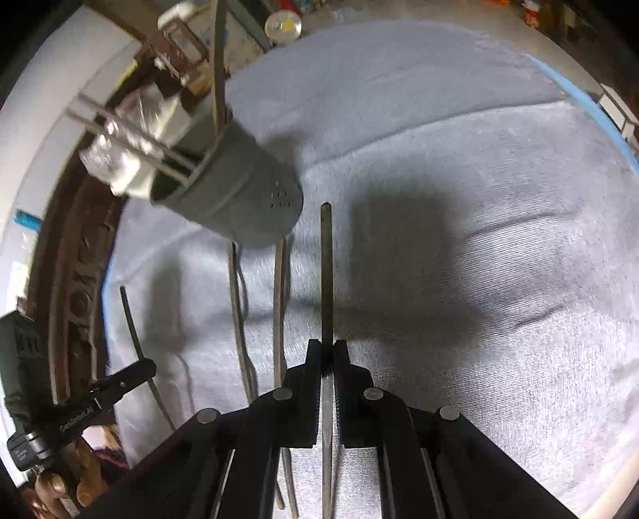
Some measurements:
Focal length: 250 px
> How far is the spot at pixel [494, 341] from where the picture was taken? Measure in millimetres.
Approximately 116 mm.
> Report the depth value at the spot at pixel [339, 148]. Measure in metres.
Maybe 0.191 m.
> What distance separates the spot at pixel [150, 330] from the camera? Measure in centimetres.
Estimated at 24.8 cm.
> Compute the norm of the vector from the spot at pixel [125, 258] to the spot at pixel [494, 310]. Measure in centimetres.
It's about 50.2 cm.
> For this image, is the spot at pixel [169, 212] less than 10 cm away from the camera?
no
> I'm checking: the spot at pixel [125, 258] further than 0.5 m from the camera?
no
